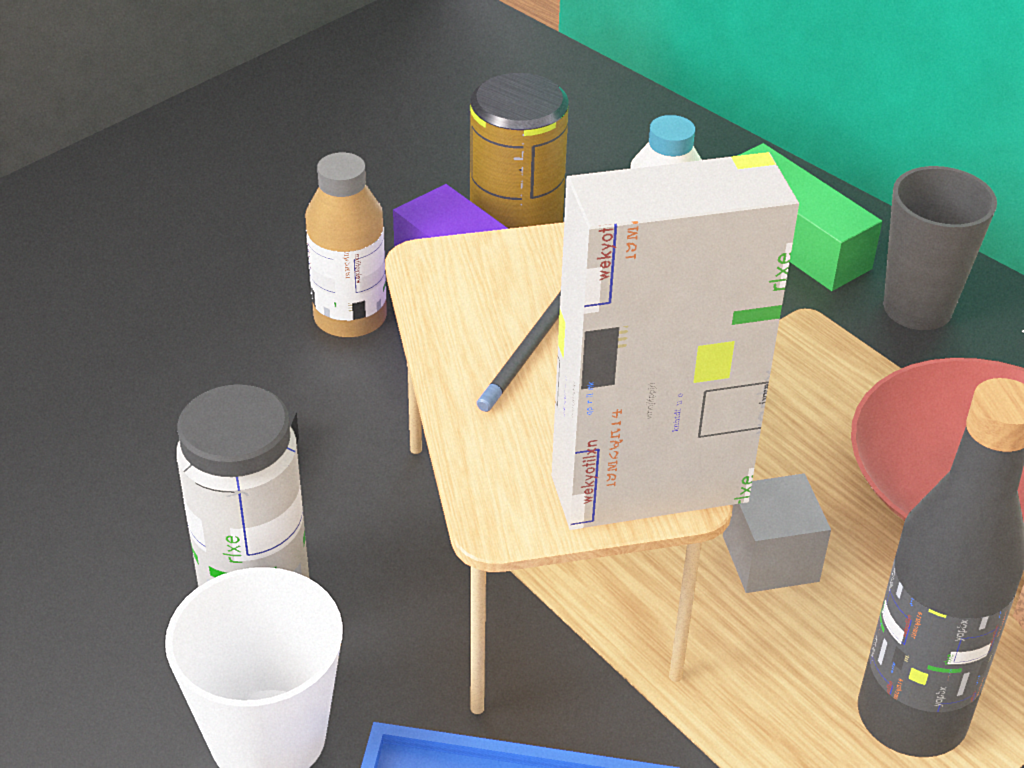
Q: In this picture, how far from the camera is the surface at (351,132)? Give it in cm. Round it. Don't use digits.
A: One hundred twenty-nine centimetres.
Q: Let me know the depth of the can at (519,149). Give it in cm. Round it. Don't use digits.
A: One hundred eleven centimetres.
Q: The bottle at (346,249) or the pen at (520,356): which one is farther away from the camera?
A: The bottle.
